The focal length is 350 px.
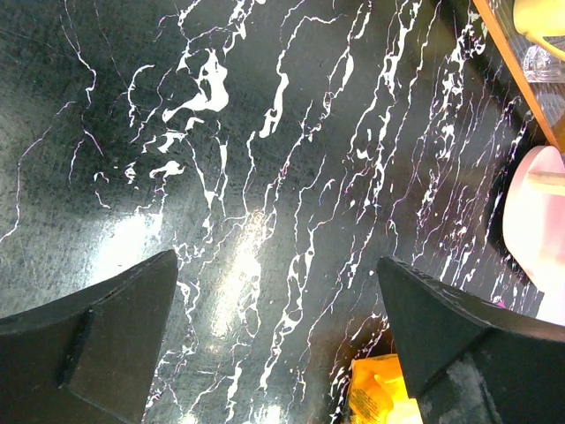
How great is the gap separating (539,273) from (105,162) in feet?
2.428

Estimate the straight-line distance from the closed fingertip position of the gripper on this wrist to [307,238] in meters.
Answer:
0.167

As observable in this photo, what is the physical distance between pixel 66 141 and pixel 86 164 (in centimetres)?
1.6

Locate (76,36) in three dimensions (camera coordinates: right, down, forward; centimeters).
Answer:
(-11.3, -9.7, 18.5)

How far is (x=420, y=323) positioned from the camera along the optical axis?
0.108 m

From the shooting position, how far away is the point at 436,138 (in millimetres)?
397

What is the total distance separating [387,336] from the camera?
42.5cm

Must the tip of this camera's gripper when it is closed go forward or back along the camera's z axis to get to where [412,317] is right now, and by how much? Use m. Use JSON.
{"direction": "back", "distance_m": 0.035}

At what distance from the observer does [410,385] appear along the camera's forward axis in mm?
116

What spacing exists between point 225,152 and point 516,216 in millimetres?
486

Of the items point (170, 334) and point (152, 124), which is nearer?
point (152, 124)

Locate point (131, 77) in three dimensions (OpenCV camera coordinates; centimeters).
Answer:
(-9.1, -8.2, 20.4)

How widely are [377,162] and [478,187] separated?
226 millimetres

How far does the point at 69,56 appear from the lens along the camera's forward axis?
0.185m

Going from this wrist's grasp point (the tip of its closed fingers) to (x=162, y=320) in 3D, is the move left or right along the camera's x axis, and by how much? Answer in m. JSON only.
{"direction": "left", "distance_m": 0.044}

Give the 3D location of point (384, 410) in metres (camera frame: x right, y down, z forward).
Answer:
(0.103, 0.199, 0.348)

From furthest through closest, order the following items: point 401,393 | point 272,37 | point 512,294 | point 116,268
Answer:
point 512,294, point 401,393, point 272,37, point 116,268

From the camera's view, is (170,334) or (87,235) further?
(170,334)

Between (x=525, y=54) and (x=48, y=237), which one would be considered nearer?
(x=48, y=237)

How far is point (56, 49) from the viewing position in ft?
0.594

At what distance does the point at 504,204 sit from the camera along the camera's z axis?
1.777 ft

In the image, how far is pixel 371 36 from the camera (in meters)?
0.307

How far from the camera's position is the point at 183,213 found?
0.791 feet

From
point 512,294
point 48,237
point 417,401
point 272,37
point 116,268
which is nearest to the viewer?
point 417,401

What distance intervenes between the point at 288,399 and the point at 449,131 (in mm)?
353

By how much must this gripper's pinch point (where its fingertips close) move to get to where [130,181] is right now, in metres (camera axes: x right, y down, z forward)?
(-0.095, -0.041, 0.067)

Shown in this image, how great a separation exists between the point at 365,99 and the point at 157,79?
18.8 centimetres
